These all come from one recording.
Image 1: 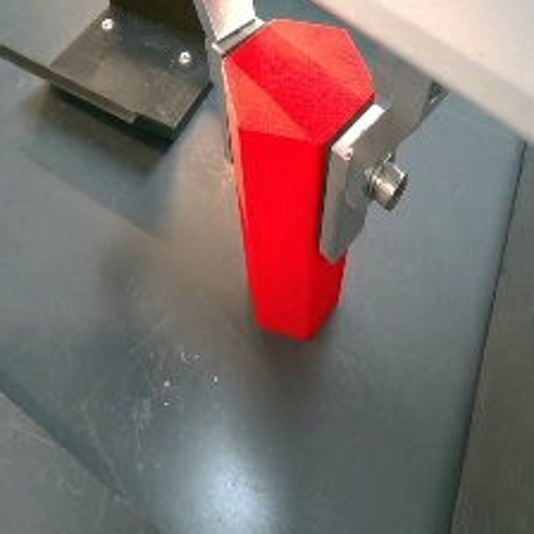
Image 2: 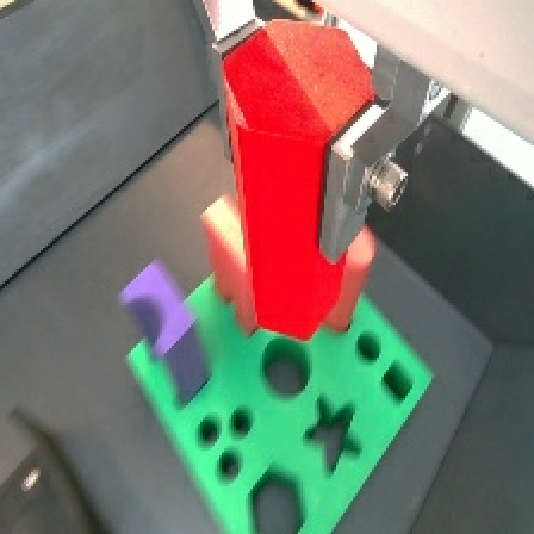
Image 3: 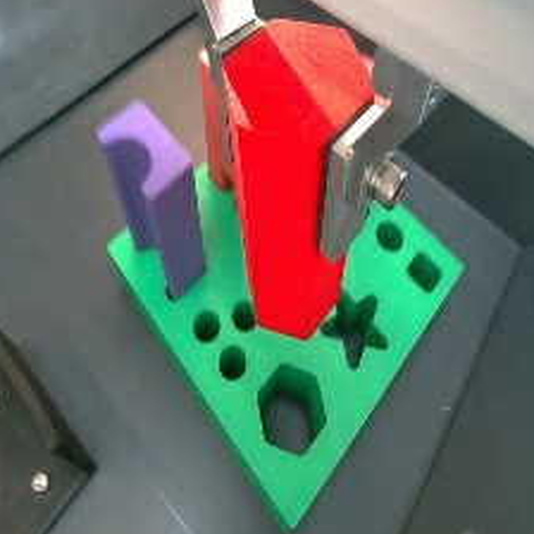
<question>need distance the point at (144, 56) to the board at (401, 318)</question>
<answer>The point at (144, 56) and the board at (401, 318) are 421 millimeters apart.</answer>
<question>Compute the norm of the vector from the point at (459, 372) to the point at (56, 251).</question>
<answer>The real-world distance between the point at (459, 372) and the point at (56, 251) is approximately 407 millimeters.</answer>
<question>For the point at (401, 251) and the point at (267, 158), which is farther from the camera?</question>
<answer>Of the point at (401, 251) and the point at (267, 158), the more distant from the viewpoint is the point at (401, 251).</answer>
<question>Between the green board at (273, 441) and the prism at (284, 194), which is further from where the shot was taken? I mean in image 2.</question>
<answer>From the camera's viewpoint, the farther of the prism at (284, 194) and the green board at (273, 441) is the green board.</answer>
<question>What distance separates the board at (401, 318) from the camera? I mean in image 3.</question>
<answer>Along the camera's viewing axis, the board at (401, 318) is 314 millimeters out.</answer>
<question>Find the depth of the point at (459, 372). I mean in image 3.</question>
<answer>From where the picture was taken, the point at (459, 372) is about 350 millimeters away.</answer>
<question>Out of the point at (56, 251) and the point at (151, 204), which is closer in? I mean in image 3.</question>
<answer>In the comparison between the point at (56, 251) and the point at (151, 204), the closer to the camera is the point at (151, 204).</answer>
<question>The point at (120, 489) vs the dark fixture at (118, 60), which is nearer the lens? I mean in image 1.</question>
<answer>Measured from the camera, the closer of the point at (120, 489) and the dark fixture at (118, 60) is the point at (120, 489).</answer>
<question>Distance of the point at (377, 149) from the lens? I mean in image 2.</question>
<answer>The distance from the camera to the point at (377, 149) is 100 millimeters.</answer>
